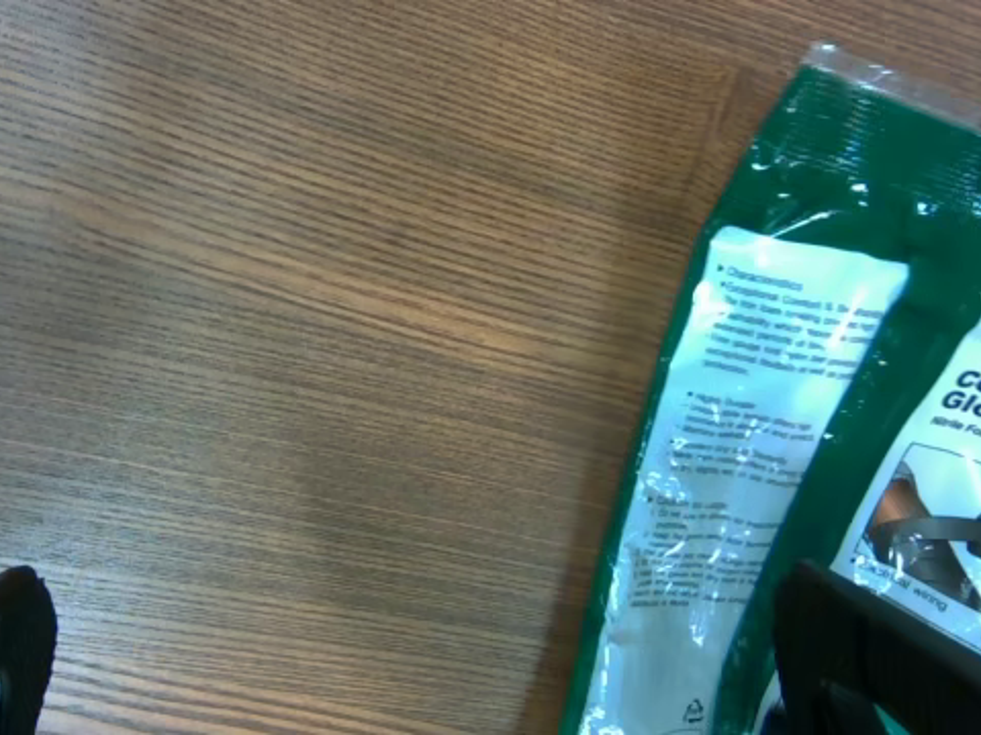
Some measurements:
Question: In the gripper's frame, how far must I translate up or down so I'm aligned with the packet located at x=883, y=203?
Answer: 3.3 centimetres up

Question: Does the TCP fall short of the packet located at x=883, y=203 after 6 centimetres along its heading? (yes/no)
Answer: Yes

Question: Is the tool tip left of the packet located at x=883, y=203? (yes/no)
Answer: Yes

